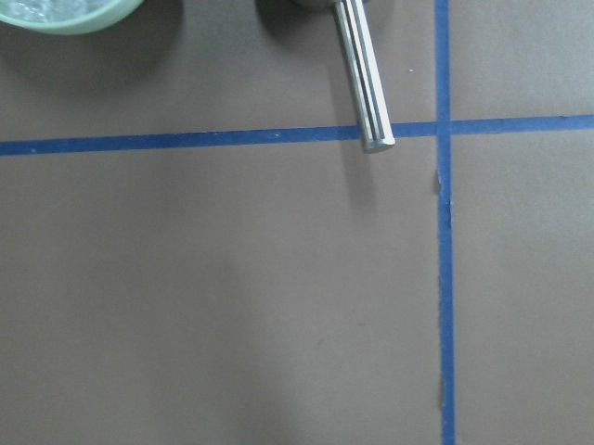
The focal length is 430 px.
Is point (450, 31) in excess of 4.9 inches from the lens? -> yes
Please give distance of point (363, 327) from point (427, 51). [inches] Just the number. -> 8.0
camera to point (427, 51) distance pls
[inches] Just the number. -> 11.9
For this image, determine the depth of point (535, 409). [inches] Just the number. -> 12.5
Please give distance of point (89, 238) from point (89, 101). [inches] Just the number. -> 3.8
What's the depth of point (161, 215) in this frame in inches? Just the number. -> 12.0
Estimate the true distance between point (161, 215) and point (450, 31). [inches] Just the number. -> 9.5
